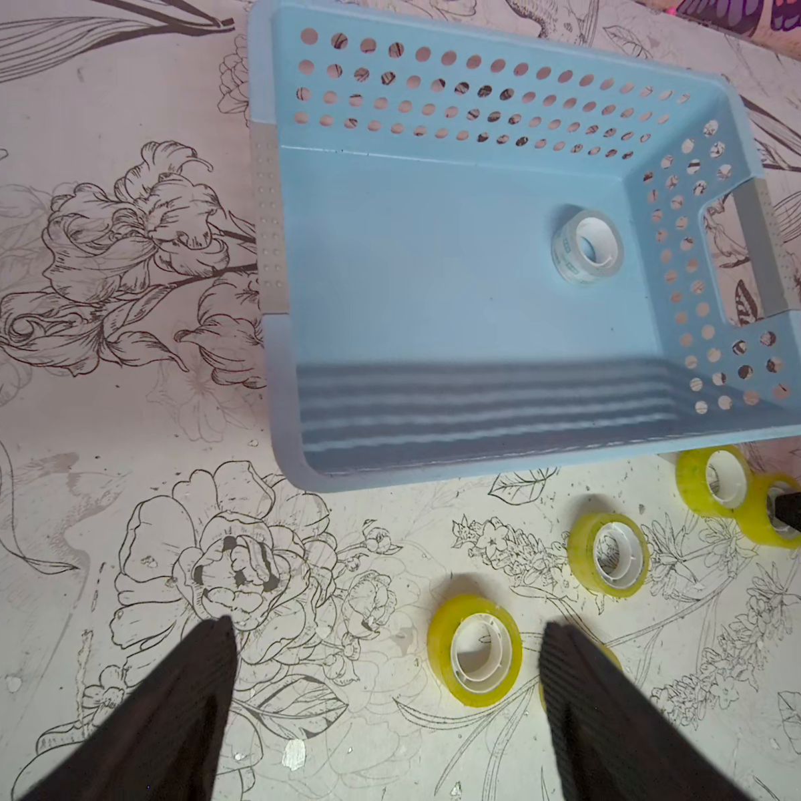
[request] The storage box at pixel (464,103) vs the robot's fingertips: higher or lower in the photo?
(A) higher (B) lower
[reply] A
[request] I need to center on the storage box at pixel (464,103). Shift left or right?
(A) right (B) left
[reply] A
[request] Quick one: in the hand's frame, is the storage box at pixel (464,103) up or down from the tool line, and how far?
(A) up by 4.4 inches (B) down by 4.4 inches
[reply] A
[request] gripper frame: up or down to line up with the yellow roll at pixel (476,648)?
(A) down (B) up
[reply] A
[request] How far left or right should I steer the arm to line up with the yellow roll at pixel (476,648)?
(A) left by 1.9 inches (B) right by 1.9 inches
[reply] B
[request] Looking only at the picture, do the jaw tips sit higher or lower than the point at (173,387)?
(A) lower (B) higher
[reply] A
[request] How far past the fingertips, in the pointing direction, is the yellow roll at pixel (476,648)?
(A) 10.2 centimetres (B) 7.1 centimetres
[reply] A
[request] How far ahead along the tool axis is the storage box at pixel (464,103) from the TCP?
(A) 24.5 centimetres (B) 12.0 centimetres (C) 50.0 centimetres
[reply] A
